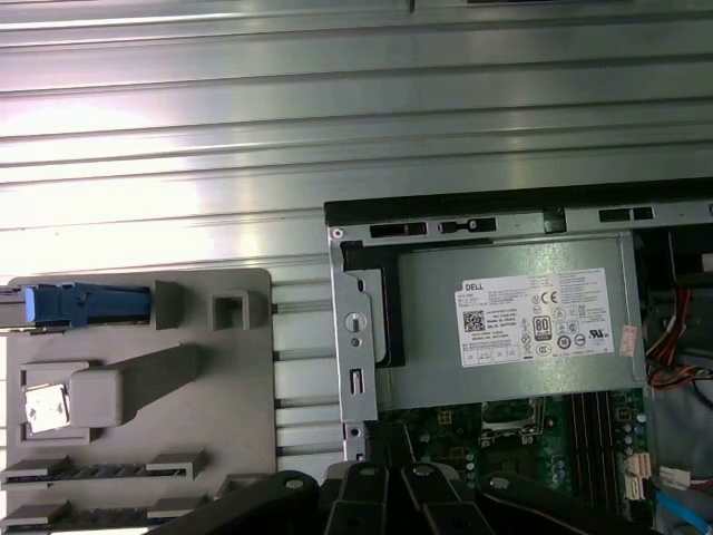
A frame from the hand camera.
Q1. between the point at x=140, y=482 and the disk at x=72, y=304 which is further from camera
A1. The point at x=140, y=482.

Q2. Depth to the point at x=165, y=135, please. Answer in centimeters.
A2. 37.8 cm.

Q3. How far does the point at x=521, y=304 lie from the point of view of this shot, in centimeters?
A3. 21.8 cm.

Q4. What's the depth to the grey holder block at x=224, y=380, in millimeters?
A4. 363 mm.

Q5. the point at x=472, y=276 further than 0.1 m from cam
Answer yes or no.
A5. Yes.

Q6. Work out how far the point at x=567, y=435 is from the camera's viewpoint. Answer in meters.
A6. 0.353 m.

